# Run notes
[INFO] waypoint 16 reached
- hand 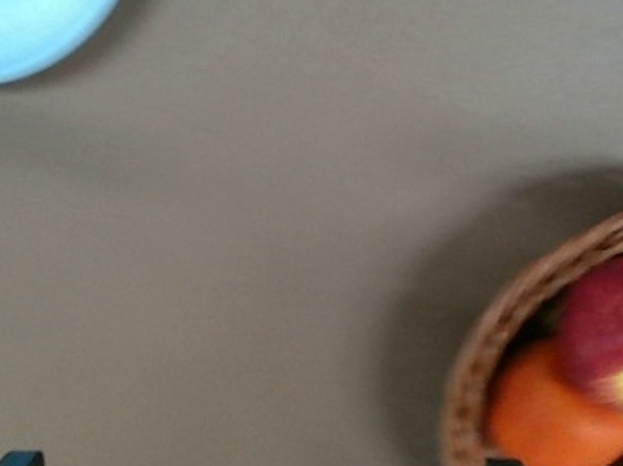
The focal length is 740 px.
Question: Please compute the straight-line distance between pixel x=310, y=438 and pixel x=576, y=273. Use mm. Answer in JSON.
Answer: {"answer_mm": 197}

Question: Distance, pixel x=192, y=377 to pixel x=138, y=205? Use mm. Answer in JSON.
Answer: {"answer_mm": 110}

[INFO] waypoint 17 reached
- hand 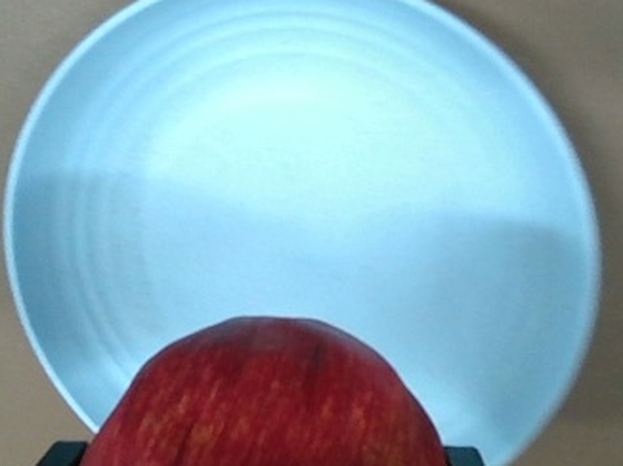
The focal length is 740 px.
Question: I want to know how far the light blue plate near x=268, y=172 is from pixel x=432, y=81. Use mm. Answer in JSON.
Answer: {"answer_mm": 65}

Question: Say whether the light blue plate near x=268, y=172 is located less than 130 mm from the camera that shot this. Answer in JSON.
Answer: {"answer": false}

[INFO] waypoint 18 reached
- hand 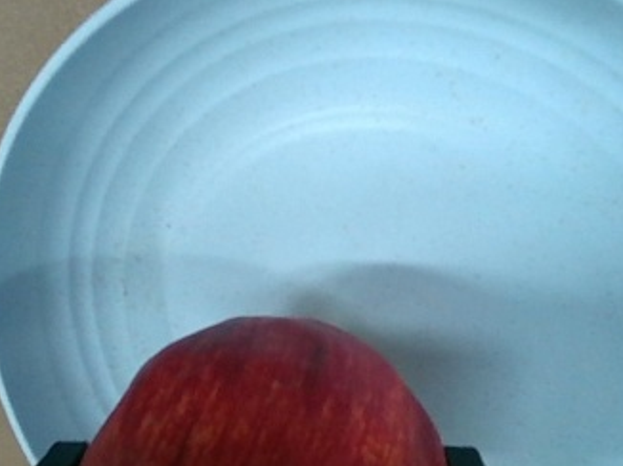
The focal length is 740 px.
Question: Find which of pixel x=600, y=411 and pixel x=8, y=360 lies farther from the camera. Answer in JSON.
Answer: {"answer": "pixel x=8, y=360"}

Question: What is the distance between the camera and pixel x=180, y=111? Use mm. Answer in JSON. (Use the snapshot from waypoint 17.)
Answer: {"answer_mm": 255}

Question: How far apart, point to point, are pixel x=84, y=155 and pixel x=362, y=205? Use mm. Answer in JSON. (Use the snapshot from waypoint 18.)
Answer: {"answer_mm": 67}

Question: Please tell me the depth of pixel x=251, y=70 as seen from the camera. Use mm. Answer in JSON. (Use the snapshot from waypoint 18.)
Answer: {"answer_mm": 162}

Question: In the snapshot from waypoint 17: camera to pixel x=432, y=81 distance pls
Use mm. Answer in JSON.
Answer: {"answer_mm": 233}

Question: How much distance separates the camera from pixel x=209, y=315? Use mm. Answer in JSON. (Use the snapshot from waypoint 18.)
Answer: {"answer_mm": 194}

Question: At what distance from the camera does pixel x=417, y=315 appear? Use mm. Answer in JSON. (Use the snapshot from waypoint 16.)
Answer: {"answer_mm": 431}

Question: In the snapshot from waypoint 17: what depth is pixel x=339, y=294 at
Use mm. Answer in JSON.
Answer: {"answer_mm": 268}

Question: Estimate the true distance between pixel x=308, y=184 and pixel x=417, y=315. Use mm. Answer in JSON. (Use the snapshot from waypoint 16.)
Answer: {"answer_mm": 101}

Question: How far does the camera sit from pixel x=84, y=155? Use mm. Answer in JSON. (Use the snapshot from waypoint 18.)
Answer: {"answer_mm": 177}

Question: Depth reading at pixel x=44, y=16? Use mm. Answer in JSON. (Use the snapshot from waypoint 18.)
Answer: {"answer_mm": 183}

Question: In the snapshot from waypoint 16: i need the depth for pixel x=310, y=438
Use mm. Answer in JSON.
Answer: {"answer_mm": 458}

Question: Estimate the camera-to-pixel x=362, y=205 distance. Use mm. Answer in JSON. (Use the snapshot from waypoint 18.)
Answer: {"answer_mm": 170}

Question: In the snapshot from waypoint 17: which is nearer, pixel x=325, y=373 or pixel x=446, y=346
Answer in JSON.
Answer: {"answer": "pixel x=325, y=373"}

